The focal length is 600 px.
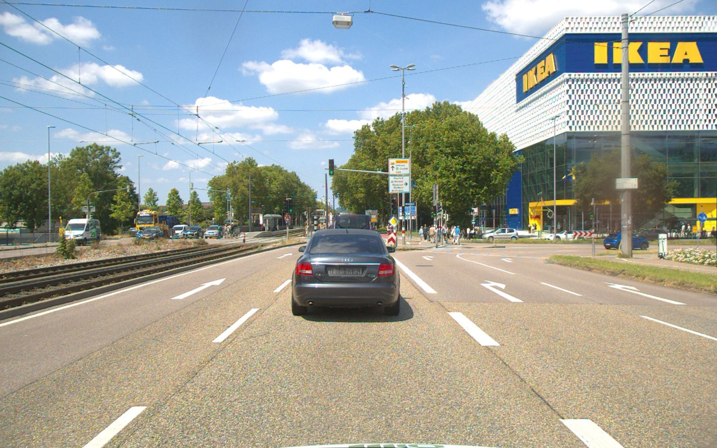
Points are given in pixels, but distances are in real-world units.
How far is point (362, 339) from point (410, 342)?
687 mm

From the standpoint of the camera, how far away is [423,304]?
11619mm

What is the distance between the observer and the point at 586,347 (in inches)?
301

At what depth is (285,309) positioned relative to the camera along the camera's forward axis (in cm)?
1080

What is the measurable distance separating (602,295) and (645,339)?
18.7 ft

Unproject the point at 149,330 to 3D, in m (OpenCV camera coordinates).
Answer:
(-3.05, 1.50, 8.58)

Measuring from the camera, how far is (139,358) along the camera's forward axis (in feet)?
22.2

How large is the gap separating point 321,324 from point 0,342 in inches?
169

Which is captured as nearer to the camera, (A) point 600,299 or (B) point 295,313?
(B) point 295,313

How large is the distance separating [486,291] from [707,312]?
4582 millimetres

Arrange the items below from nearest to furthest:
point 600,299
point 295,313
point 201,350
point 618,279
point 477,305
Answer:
point 201,350 < point 295,313 < point 477,305 < point 600,299 < point 618,279

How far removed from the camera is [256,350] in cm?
742

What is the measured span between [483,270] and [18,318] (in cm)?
1472

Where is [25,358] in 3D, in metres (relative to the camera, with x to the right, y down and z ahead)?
(-3.86, 1.50, 6.88)

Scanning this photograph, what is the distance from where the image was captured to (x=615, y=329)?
912cm

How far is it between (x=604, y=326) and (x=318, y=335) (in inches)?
176

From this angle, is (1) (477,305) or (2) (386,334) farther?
(1) (477,305)

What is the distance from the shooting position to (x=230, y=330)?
8509mm

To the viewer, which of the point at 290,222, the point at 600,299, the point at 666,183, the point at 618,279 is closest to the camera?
the point at 600,299

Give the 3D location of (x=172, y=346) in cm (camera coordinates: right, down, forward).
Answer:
(-242, 151, 761)

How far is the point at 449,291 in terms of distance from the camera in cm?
1409

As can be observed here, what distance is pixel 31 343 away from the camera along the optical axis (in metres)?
7.63

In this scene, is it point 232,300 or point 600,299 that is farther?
point 600,299
